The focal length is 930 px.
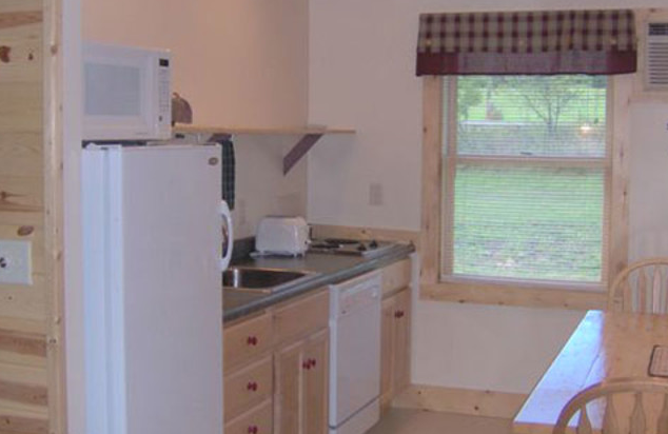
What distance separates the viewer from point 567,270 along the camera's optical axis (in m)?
5.02

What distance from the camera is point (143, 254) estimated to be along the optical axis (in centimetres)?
266

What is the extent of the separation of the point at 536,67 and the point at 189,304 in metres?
2.67

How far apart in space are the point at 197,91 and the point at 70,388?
190 centimetres

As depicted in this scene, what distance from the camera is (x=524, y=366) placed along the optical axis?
16.7 ft

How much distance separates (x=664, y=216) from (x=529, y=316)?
0.88 metres

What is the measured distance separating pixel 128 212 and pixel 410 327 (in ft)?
9.47

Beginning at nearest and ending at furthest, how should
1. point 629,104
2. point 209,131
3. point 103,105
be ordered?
point 103,105
point 209,131
point 629,104

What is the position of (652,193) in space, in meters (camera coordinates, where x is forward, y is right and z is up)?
(4.78, 1.64, 0.12)

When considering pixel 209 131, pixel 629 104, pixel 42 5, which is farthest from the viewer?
pixel 629 104

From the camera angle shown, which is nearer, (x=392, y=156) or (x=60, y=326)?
(x=60, y=326)

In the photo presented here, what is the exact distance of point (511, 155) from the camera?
5063 millimetres

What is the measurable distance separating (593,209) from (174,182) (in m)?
2.84

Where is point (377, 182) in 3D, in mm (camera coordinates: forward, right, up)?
(5283, 248, 195)

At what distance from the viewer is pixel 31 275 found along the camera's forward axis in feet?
8.05

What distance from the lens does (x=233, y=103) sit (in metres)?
4.44

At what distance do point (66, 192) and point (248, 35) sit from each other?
7.55 ft

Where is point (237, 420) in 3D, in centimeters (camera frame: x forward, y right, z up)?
(333, -34, -73)

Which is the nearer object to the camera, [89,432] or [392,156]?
[89,432]

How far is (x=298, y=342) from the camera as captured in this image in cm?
384

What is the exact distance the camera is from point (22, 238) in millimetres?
2453

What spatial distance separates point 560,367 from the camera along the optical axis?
2.97 metres

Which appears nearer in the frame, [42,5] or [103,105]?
[42,5]
